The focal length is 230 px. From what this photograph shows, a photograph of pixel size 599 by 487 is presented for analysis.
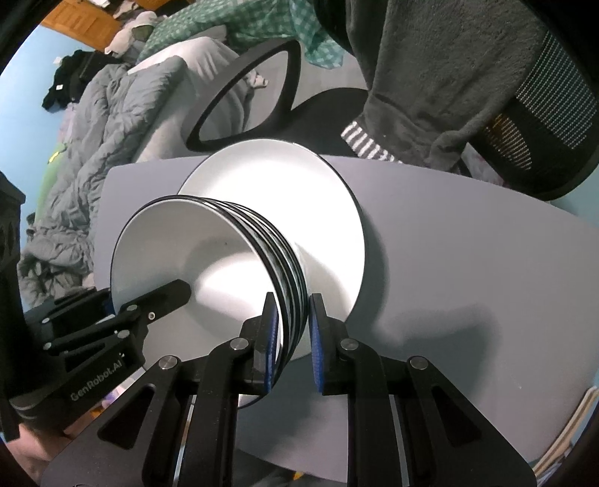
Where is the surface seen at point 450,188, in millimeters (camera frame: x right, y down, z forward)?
(134, -46, 156)

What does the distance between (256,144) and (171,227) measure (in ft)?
0.303

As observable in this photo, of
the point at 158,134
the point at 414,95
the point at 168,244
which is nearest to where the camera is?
the point at 168,244

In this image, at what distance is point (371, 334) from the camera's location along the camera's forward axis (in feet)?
0.579

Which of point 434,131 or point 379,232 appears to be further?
point 434,131

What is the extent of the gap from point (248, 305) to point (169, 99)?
2.705 feet

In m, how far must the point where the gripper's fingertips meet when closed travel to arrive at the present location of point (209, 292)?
0.057

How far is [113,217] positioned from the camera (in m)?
0.305

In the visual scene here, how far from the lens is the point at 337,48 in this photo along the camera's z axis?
33.04 inches

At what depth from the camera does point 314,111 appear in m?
0.414

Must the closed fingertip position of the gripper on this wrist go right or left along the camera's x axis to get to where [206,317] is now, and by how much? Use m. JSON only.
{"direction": "left", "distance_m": 0.058}

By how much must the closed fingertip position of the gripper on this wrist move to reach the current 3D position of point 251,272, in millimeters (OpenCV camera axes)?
(-25, -18, 14)

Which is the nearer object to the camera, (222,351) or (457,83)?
(222,351)

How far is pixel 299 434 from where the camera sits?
0.194m

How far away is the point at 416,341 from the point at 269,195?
171 mm

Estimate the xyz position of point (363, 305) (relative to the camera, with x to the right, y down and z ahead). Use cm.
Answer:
(6.0, 5.1, 18.0)

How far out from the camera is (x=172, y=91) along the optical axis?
60.6cm

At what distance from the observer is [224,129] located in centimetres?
90.5

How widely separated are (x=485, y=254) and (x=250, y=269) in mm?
190

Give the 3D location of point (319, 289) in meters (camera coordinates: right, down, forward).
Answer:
(0.019, 0.030, 0.147)

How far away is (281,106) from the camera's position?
0.434 metres

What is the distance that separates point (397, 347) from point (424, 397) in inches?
5.47

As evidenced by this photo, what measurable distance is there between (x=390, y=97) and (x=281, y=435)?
52.2 centimetres

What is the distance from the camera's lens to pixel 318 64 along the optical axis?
0.876 m

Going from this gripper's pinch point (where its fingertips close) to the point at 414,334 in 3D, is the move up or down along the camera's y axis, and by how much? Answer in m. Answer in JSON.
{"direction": "down", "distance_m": 0.040}

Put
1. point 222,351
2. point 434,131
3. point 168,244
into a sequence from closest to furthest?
point 222,351, point 168,244, point 434,131

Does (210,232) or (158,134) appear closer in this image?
(210,232)
